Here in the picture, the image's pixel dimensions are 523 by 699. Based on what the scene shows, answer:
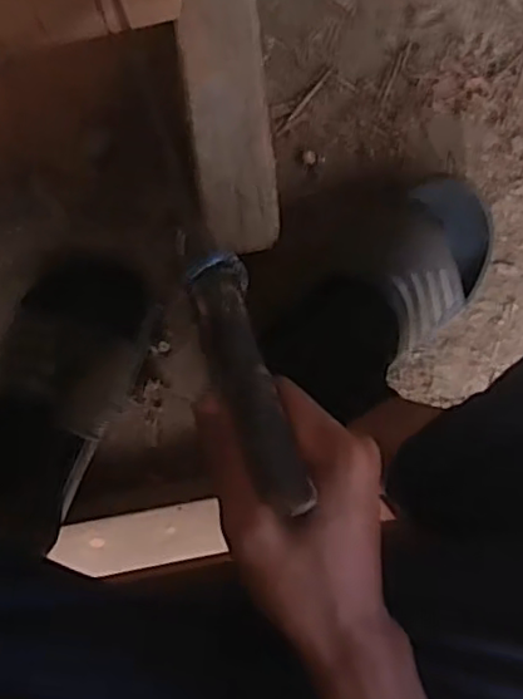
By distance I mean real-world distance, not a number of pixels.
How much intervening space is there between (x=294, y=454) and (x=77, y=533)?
353mm

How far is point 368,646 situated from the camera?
12.39 inches

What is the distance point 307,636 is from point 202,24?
1.204 ft

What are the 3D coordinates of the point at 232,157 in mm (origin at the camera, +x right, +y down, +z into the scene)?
(-20, -130, 482)

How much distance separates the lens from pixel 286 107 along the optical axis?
23.24 inches

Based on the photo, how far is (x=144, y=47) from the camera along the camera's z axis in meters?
0.52

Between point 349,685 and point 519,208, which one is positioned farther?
point 519,208

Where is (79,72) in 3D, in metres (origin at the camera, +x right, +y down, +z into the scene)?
(-0.140, -0.213, 0.532)

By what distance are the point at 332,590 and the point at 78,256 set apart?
341 mm

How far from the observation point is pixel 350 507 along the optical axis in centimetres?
30.8

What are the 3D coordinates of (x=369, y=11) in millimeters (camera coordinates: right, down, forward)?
(88, -278, 584)

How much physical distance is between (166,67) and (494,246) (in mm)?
314

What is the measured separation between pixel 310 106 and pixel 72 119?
0.643 feet

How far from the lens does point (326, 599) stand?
1.004 feet

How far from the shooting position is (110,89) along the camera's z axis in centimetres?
53.7

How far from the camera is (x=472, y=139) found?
0.61 meters

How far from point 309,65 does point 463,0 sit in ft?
0.44

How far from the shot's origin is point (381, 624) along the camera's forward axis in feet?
1.05

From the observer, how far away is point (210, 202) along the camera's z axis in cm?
48.7
